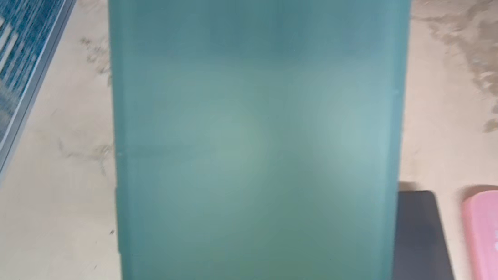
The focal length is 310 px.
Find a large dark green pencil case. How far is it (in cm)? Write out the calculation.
Pixel: (258, 134)
Opposite edges: (116, 170), (398, 170)
Apparent size = 398 - 116 = 282 px
Real size ≈ 6.7 cm
Depth = focal length * real size / apparent size = 310 * 6.7 / 282 = 7.4 cm
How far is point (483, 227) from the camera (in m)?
0.305
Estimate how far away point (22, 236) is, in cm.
32.8
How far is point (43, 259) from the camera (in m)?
0.320
